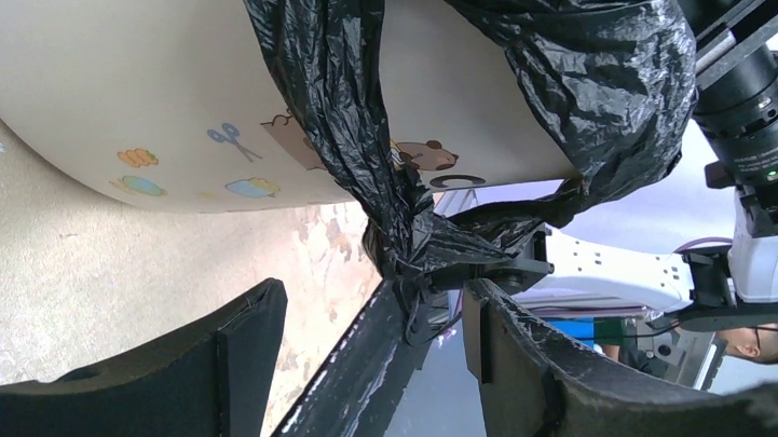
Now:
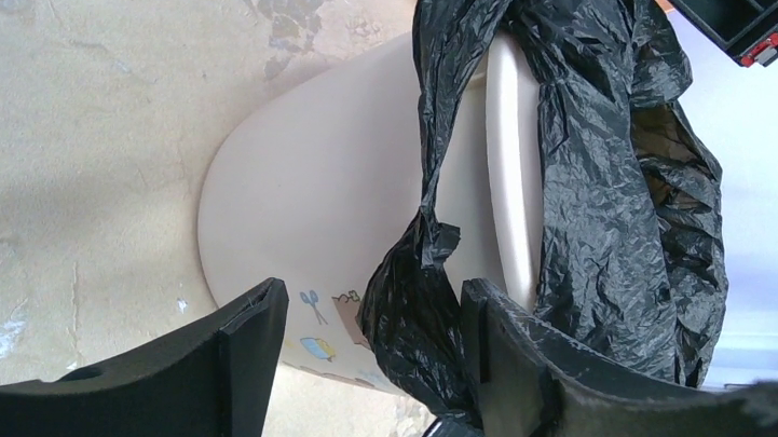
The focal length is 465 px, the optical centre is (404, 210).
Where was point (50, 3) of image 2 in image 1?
out of view
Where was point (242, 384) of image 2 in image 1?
on the gripper
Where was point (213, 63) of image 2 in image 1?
out of view
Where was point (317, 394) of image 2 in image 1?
hidden
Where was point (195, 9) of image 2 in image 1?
out of view
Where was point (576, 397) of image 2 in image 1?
on the gripper
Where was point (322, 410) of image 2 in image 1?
hidden
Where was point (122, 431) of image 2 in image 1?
on the gripper
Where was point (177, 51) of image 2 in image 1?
out of view
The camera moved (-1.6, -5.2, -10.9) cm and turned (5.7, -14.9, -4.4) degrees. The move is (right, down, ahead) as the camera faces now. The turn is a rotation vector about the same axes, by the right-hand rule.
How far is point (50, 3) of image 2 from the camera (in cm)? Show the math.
Same point in image 1: out of view, so can't triangulate
Depth ≈ 25.2 cm
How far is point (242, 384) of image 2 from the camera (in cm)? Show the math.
Same point in image 1: it moves with the camera, so can't triangulate
Depth ≈ 10.9 cm
